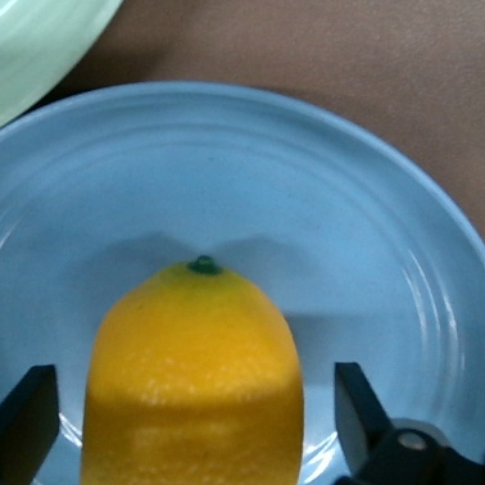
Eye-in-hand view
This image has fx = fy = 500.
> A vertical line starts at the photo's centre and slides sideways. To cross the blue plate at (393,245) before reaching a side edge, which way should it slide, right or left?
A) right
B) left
A)
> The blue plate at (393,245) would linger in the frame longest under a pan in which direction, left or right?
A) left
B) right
B)
